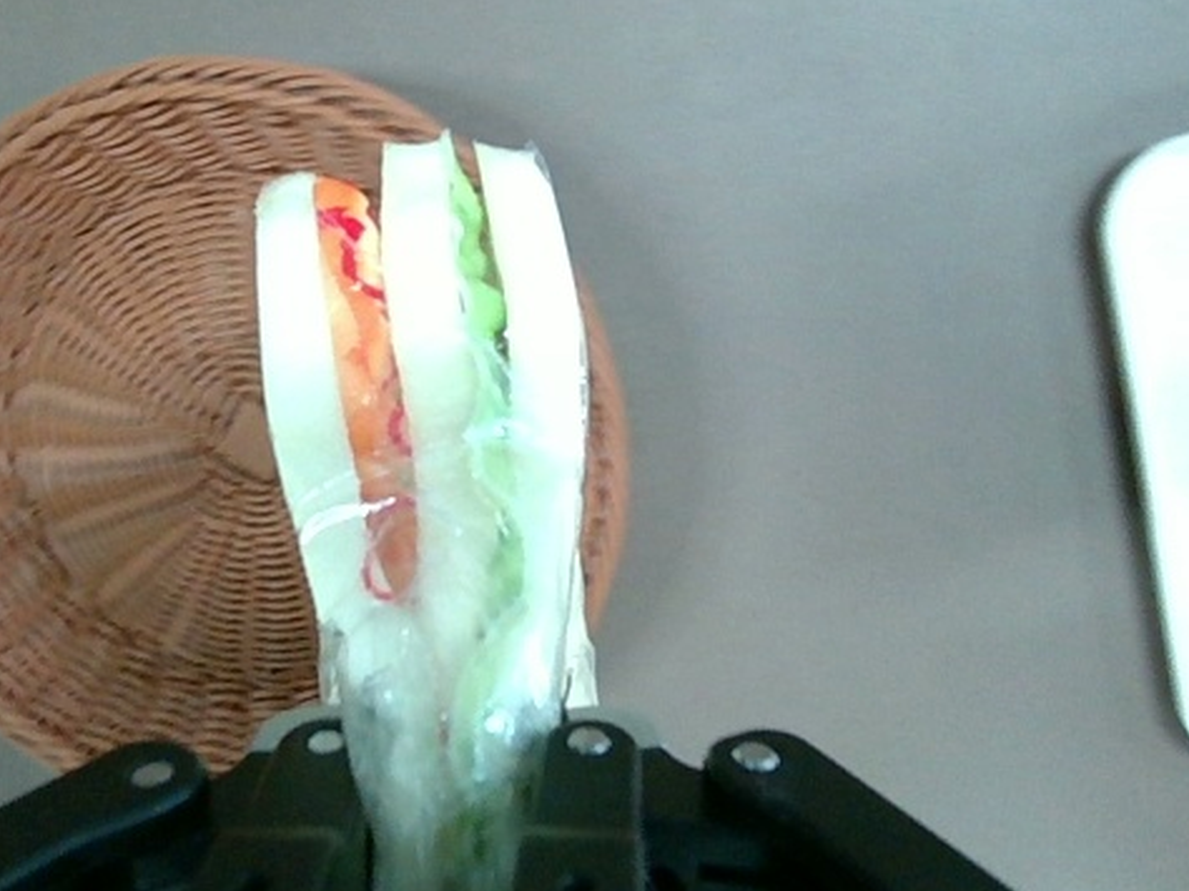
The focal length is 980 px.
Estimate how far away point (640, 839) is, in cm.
9.3
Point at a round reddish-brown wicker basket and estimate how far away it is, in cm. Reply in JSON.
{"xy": [73, 510], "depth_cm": 40.9}
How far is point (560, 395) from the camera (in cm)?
13.7
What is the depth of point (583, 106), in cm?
38.6
